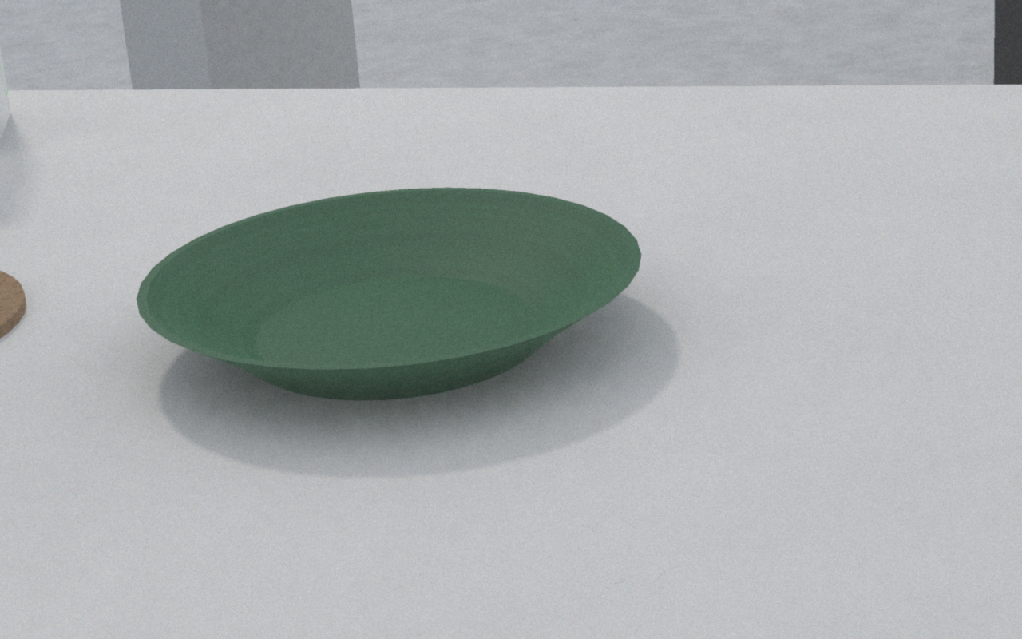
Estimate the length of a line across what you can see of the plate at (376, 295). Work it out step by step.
True span ≈ 14.8 cm
Edges: (141, 316), (636, 273)
Span in pixels = sqrt((636 - 141)^2 + (316 - 273)^2) = 497 px
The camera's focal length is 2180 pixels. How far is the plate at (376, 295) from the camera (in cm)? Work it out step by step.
Distance from the camera = focal length * true span / span in pixels = 2180 * 14.8 / 497 = 64.9 cm
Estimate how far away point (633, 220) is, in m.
0.767
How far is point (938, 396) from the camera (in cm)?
61.1
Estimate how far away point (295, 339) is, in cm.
67.6
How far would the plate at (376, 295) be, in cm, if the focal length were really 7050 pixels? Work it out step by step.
Distance from the camera = focal length * true span / span in pixels = 7050 * 14.8 / 497 = 209.9 cm
